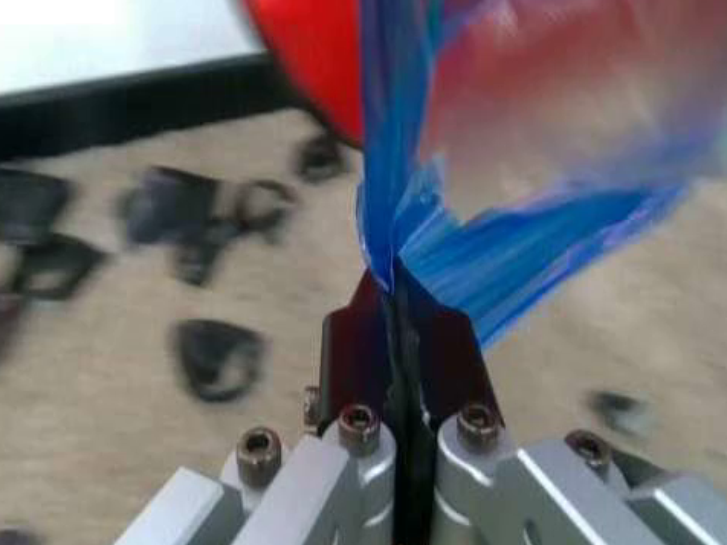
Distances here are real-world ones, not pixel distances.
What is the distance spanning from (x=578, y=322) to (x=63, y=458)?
0.395 meters

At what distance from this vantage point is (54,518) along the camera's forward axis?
27.1 cm

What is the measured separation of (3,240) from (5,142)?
0.245ft

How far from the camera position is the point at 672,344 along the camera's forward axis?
43.5 centimetres

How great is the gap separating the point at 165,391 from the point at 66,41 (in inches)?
8.95

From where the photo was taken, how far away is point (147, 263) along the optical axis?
0.372 metres

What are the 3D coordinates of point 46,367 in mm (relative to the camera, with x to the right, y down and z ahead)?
(-209, 47, 316)

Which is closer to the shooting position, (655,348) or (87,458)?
(87,458)

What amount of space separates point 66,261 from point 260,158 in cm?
17.3

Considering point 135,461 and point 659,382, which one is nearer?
point 135,461

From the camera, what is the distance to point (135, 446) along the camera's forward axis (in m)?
0.301

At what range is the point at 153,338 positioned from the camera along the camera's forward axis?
34.2 centimetres

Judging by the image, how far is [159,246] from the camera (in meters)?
0.383

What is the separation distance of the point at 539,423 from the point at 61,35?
428 mm

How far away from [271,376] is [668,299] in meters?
0.365

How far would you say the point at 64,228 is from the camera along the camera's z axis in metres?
0.374

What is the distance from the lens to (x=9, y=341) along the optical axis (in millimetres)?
320

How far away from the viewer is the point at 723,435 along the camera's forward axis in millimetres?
393

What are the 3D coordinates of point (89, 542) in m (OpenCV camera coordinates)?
(-0.154, 0.114, 0.268)

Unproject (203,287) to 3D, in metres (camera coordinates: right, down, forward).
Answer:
(-0.120, 0.009, 0.370)

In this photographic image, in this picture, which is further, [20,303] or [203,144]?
[203,144]
